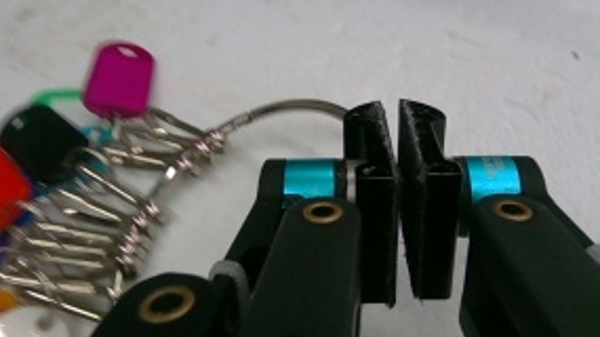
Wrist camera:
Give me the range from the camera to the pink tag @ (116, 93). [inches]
6.6 in
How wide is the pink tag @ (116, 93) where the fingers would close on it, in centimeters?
2.3 cm
